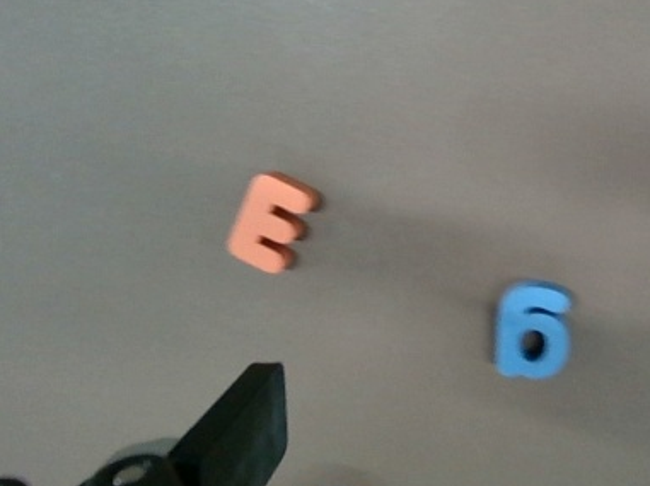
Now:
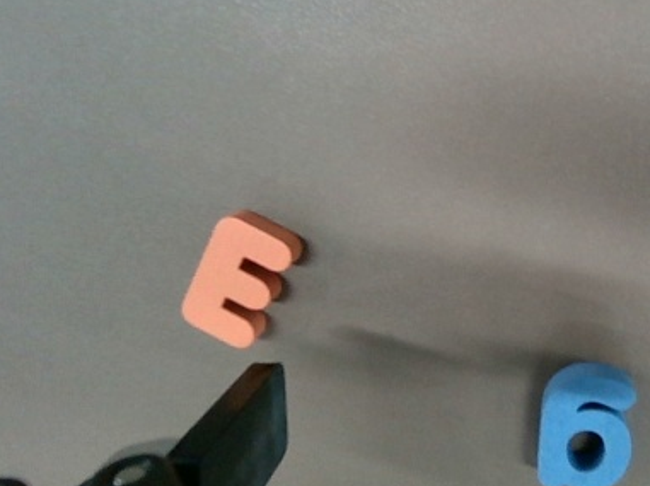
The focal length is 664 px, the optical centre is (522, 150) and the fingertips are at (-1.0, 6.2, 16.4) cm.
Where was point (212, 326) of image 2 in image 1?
[249, 257]
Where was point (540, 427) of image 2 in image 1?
[497, 328]
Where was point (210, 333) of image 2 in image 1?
[248, 262]
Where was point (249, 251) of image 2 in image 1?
[278, 200]
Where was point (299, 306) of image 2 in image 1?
[317, 243]
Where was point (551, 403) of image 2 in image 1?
[506, 309]
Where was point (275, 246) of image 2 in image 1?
[298, 197]
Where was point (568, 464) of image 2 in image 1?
[519, 356]
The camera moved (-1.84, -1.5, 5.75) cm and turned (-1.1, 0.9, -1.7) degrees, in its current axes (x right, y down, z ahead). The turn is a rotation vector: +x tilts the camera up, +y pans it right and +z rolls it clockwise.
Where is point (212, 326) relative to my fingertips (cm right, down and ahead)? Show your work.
In image 1: (249, 257)
Lens distortion: small
Corrected for the turn = (249, 257) rotated by (1.1, -0.9, 1.7) degrees = (235, 236)
Shift in y = 236 − 326 = -90 px
Pixels from centre = 236 − 150 = 86 px
Depth = (focal length × move down − pixels from centre × move ahead) / shift = (664 × (-1.5) − 86 × 5.75) / (-90) = (-996 − 494.5) / (-90) = -1490.5 / (-90) = 16.6 cm
Right of the camera = (x − centre x) × depth / focal length = (212 − 522) × 16.6 / 664 = -7.8 cm
Down from the camera = (y − centre y) × depth / focal length = (326 − 150) × 16.6 / 664 = 4.4 cm
Offset = (right, down, depth) − fingertips = (-7.8, 4.4, 16.6) − (-1.0, 6.2, 16.4) = (-6.8, -1.8, 0.2) cm
Would the fingertips close on that exact spot? no
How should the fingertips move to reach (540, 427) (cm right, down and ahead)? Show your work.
In image 1: (497, 328)
Lens distortion: small
Corrected for the turn = (497, 328) rotated by (1.1, -0.9, 1.7) degrees = (482, 314)
Shift in y = 314 − 427 = -113 px
Pixels from centre = 314 − 150 = 164 px
Depth = (focal length × move down − pixels from centre × move ahead) / shift = (664 × (-1.5) − 164 × 5.75) / (-113) = (-996 − 943) / (-113) = -1939 / (-113) = 17.2 cm
Right of the camera = (x − centre x) × depth / focal length = (540 − 522) × 17.2 / 664 = 0.5 cm
Down from the camera = (y − centre y) × depth / focal length = (427 − 150) × 17.2 / 664 = 7.2 cm
Offset = (right, down, depth) − fingertips = (0.5, 7.2, 17.2) − (-1.0, 6.2, 16.4) = (1.5, 1.0, 0.8) cm
Would the fingertips close on that exact spot? maybe
